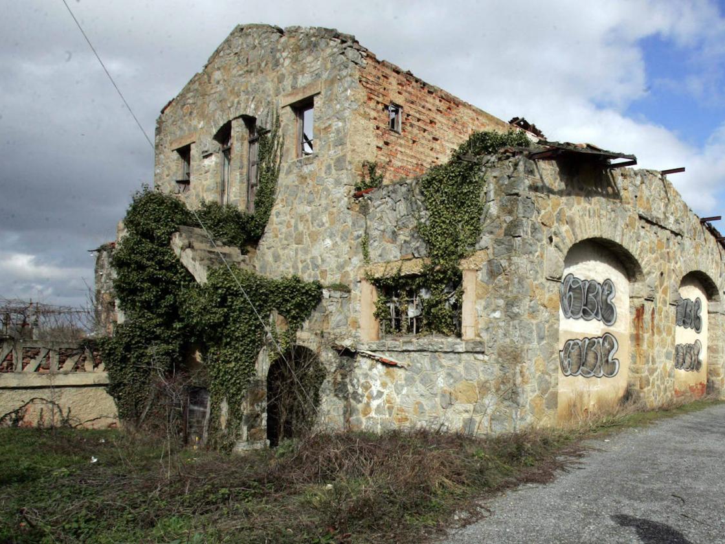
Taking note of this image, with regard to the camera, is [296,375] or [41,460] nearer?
[41,460]

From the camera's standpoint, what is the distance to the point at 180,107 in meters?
16.6

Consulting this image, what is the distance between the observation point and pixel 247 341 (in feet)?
37.0

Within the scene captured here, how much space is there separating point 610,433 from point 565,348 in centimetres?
147

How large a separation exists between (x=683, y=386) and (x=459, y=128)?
787 centimetres

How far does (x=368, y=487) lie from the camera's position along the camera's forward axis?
6.12 meters

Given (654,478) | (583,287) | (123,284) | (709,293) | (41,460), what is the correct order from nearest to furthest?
(654,478) → (41,460) → (583,287) → (123,284) → (709,293)

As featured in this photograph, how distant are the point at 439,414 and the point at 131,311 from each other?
6905mm

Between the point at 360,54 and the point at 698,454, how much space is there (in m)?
8.87

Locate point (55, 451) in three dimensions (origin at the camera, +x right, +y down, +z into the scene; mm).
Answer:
(-4669, 2736, 9885)

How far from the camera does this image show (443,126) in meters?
14.0

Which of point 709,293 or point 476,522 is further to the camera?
point 709,293

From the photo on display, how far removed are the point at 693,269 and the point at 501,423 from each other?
7662 mm

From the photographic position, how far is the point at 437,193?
10.5 meters

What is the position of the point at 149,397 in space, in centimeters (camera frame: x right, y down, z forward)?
(-434, 256, 1319)

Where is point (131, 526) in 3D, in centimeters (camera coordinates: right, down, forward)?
(-206, 228, 580)

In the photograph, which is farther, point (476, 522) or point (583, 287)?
point (583, 287)

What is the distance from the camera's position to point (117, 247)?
14672 millimetres

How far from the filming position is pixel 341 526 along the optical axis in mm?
5474

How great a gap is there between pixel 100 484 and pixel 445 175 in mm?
6566

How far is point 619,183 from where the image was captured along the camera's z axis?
1155 centimetres

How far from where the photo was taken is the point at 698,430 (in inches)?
421

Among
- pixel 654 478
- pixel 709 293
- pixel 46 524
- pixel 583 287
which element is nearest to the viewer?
pixel 46 524
